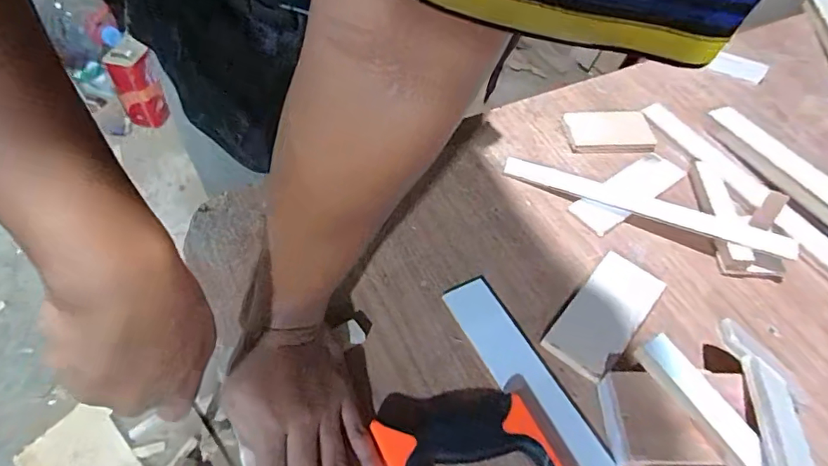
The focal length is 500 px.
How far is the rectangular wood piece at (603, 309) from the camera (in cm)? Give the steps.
Edges: (639, 267), (567, 366)
Real size ~ 10.7 cm
Size in pixels = sqrt((639 - 567)**2 + (366 - 267)**2) = 122 px
Depth = focal length * real size / size in pixels = 500 * 10.7 / 122 = 43.9 cm
